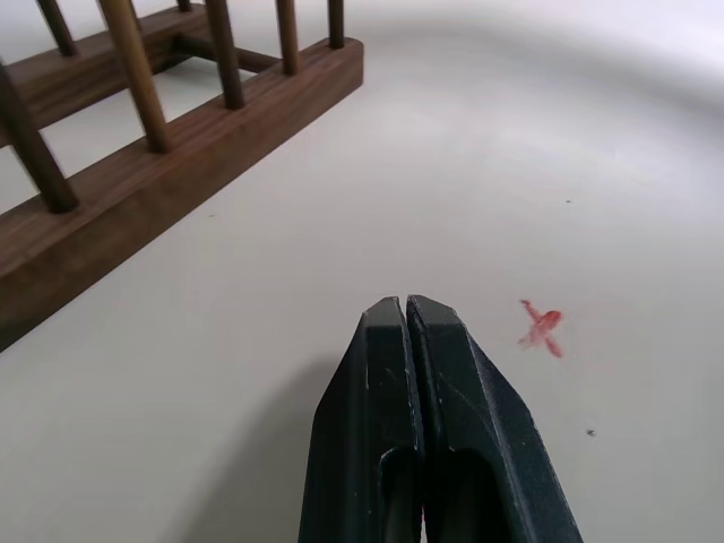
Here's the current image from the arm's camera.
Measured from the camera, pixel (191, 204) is 15.2 cm away.
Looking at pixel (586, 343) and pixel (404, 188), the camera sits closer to pixel (586, 343).
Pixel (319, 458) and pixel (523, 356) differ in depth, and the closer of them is pixel (319, 458).
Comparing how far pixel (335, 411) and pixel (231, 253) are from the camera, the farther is pixel (231, 253).
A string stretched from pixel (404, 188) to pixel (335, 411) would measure 11.3 cm.
